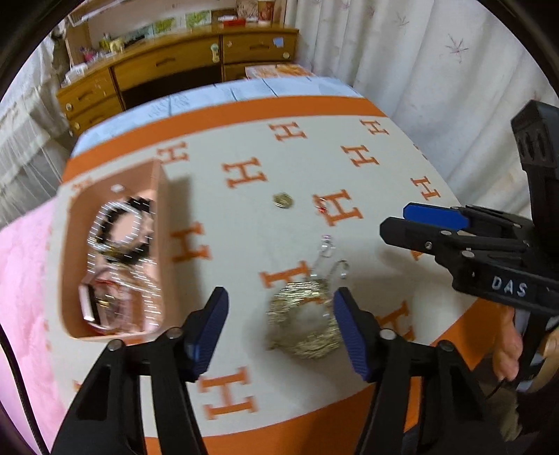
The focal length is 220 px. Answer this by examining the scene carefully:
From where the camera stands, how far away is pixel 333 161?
10.85 inches

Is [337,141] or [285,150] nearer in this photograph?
[285,150]

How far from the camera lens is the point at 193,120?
0.994 ft

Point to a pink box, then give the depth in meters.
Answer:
[164,224], 0.187 meters

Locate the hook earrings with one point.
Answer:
(326, 247)

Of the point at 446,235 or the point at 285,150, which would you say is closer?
the point at 446,235

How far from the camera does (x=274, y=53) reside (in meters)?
0.71

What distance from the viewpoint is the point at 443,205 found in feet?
0.87

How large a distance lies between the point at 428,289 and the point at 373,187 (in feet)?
0.49

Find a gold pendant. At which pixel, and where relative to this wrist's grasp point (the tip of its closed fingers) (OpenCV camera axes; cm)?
[282,200], offset (0.5, -7.5, 10.4)

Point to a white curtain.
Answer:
(436,70)

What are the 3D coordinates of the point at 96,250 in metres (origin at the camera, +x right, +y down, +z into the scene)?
(-0.196, 0.014, 0.171)

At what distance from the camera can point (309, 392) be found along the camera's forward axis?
0.498ft

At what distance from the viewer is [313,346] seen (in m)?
0.17

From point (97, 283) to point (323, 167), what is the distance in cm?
30.8

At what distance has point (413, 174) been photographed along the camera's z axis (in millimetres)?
287

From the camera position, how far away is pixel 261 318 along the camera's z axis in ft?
0.59

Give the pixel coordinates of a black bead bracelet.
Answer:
(135, 228)

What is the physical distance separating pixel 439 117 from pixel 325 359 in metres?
0.52

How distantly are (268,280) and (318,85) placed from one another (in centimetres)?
45.3

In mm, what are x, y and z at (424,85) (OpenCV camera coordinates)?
(323, -334, 300)

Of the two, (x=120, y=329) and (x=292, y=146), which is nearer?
(x=120, y=329)
